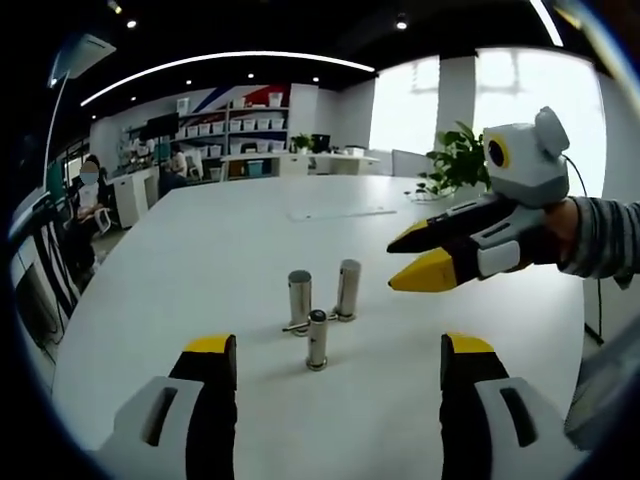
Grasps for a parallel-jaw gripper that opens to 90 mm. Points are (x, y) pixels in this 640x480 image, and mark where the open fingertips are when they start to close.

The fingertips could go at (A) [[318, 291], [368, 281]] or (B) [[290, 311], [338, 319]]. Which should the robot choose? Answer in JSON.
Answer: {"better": "A", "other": "misses"}

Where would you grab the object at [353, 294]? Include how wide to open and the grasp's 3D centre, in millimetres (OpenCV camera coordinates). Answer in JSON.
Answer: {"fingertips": [[326, 287], [368, 293]], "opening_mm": 42, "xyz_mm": [14, 46, 208]}

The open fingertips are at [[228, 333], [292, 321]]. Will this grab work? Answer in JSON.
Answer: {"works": false, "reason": "misses"}

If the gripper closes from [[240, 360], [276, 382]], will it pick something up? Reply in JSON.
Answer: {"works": false, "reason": "misses"}

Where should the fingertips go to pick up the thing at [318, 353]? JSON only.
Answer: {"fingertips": [[293, 341], [340, 343]]}

